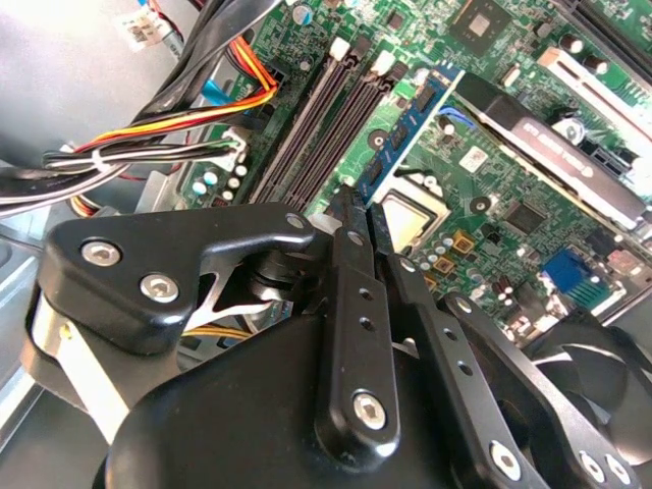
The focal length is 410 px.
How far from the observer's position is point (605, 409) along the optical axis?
0.191 metres

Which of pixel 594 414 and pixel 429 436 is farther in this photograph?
pixel 594 414

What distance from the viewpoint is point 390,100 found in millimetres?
210

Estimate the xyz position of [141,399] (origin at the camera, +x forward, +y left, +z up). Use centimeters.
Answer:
(6.0, 2.8, -2.4)

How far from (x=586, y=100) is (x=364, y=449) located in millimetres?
220

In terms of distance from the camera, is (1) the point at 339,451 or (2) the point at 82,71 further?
(2) the point at 82,71

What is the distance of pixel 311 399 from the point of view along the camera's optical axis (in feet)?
0.232

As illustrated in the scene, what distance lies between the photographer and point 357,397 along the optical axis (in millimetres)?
67

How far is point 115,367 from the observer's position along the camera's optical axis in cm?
6.8

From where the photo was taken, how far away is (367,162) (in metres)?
0.229

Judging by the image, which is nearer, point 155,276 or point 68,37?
point 155,276

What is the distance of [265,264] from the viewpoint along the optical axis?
11.3 centimetres

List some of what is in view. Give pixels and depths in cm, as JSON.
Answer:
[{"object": "black card", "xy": [551, 144], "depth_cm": 14.9}]

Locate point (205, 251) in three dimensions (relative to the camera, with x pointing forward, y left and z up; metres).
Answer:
(0.090, 0.027, -0.002)

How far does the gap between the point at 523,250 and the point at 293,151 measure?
6.29 inches

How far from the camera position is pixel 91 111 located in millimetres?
230

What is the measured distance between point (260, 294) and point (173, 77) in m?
0.096

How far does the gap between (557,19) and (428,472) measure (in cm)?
20.7
